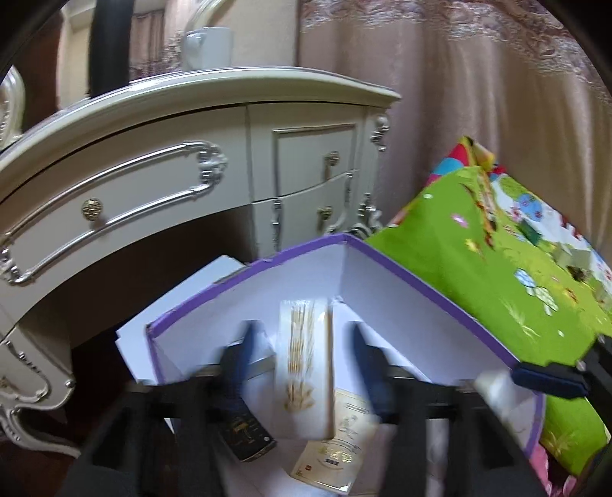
Is the separation between the spot at pixel x=203, y=388 and the camera under 3.9 cm? Answer: No
For this image, determine the depth of the spot at pixel x=369, y=441. Tell me briefly. Answer: Looks like 15.6 cm.
is the spot at pixel x=500, y=291 further away than 10 cm from cam Answer: Yes
What depth would a depth sensor at the camera report for the spot at pixel x=290, y=91? Tell me briefly. Answer: Close to 24.6 cm.
The spot at pixel x=184, y=135 — depth? Answer in a sentence. Answer: The camera is 22.9 cm from the spot at pixel x=184, y=135.
